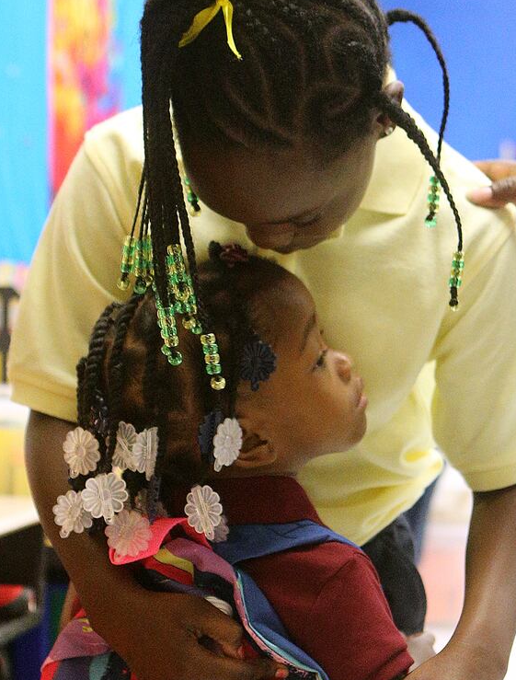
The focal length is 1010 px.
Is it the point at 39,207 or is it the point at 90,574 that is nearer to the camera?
the point at 90,574

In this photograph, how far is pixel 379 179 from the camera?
1.08 m

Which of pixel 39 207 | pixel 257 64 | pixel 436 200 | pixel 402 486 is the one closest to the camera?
pixel 257 64

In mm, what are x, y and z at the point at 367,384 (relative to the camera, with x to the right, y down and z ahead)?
(119, 48, 1091)

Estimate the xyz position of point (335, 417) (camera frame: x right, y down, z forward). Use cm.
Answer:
(8, 8, 103)

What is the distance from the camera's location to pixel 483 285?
3.42 feet

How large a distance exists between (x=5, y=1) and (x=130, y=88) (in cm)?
113

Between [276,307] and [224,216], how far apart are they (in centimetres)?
11

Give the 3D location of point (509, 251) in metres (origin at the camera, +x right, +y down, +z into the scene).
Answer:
(0.26, -0.09, 1.06)

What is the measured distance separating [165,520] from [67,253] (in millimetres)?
289

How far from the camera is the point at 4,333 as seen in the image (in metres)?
2.78

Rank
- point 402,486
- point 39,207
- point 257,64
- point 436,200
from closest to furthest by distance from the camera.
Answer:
point 257,64 < point 436,200 < point 402,486 < point 39,207

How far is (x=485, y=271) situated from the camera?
1043 millimetres

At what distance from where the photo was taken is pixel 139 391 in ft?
3.20

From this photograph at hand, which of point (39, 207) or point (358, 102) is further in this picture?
point (39, 207)

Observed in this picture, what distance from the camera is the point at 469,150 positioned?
627cm

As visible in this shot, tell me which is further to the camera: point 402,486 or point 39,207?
point 39,207

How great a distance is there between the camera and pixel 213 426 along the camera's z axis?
949mm

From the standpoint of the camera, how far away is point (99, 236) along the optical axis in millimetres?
1029

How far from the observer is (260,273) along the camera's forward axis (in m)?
1.01

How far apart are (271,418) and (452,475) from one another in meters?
2.83

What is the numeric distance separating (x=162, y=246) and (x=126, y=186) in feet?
0.53

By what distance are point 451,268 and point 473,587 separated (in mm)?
330
